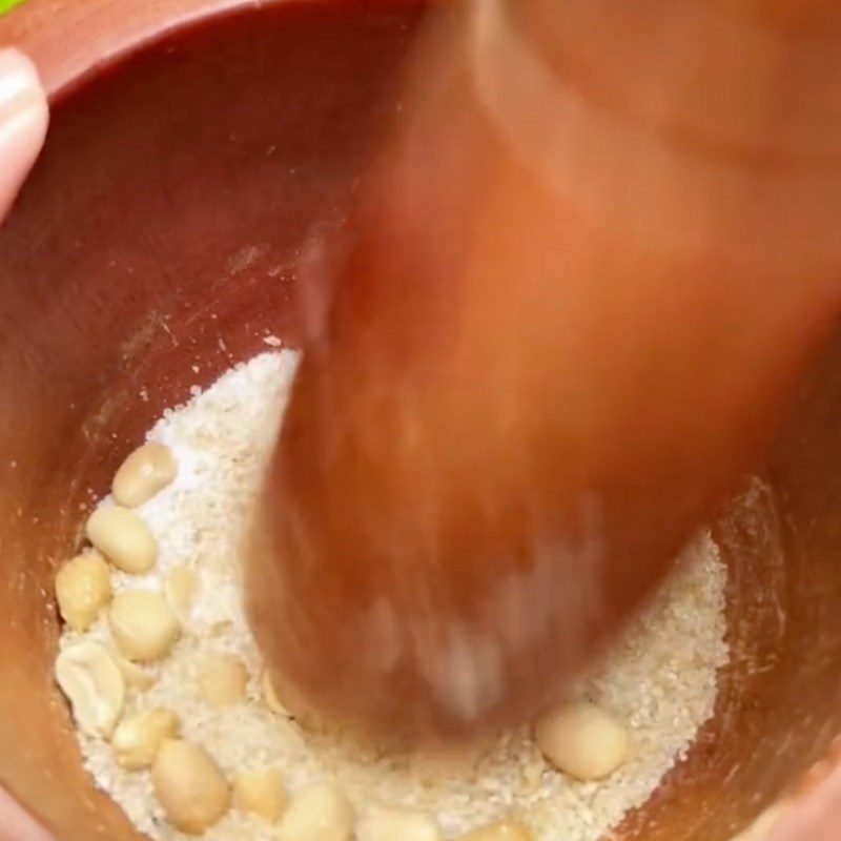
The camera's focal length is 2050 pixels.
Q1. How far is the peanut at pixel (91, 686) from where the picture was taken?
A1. The peanut at pixel (91, 686) sits about 301 mm away.

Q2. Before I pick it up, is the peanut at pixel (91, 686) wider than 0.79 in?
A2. no

